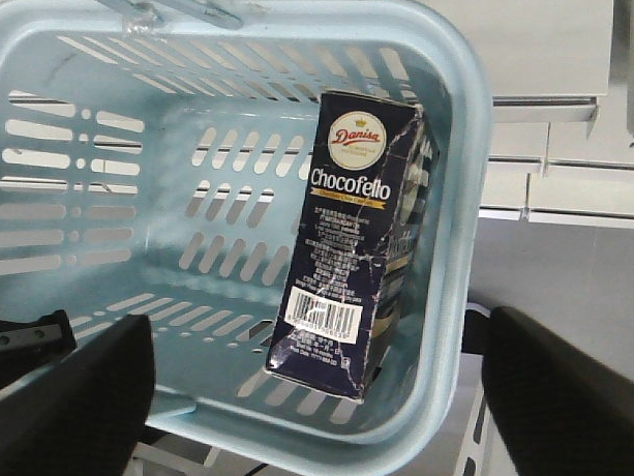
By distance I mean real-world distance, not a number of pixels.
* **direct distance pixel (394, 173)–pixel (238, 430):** 13.2 cm
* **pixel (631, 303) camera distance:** 104.0 cm
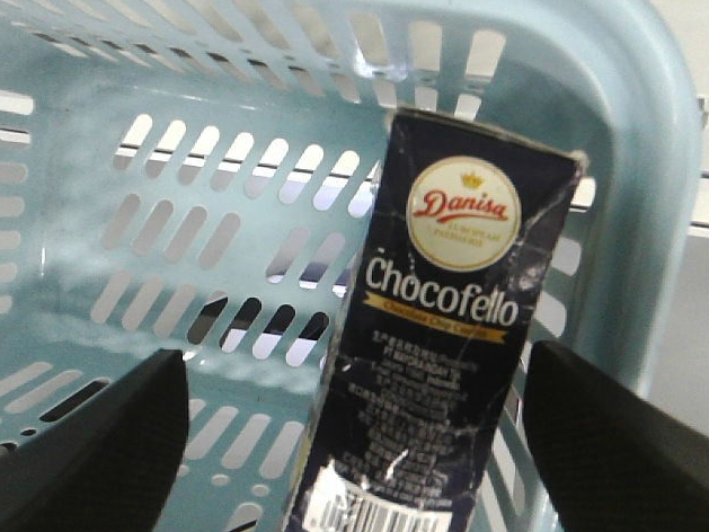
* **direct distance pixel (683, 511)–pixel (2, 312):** 31.8 cm
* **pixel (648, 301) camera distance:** 11.6 cm
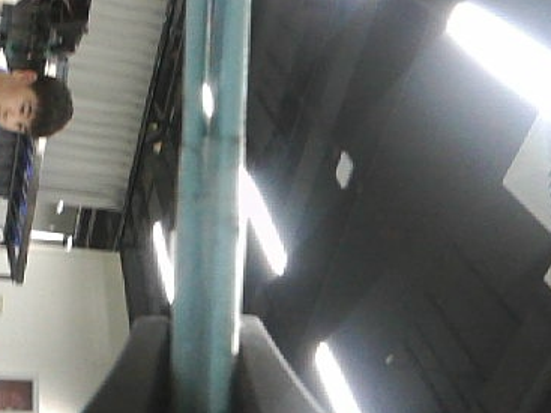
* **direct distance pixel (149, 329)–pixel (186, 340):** 1.0 cm
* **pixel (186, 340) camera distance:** 10.1 cm
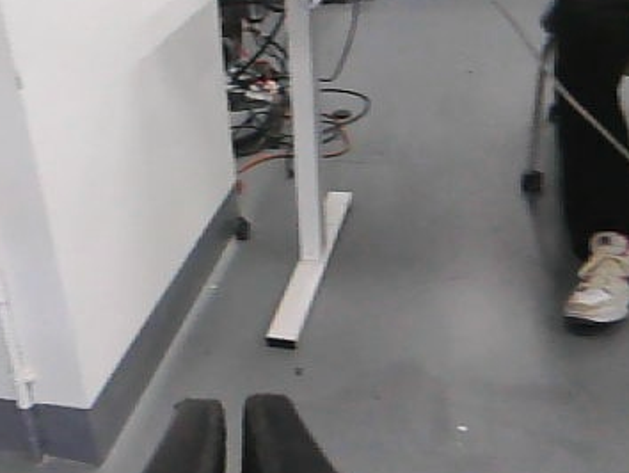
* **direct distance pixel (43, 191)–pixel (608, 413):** 99.2 cm
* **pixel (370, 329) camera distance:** 174.1 cm
